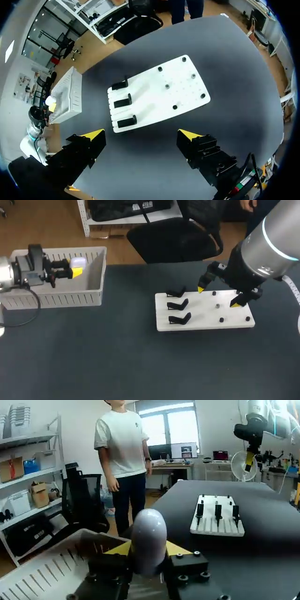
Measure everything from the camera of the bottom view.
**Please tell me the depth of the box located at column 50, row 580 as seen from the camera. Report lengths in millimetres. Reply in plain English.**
The distance from the camera to the box located at column 50, row 580 is 159 mm.

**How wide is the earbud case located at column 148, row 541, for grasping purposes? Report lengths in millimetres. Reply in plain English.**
The earbud case located at column 148, row 541 has a width of 24 mm.

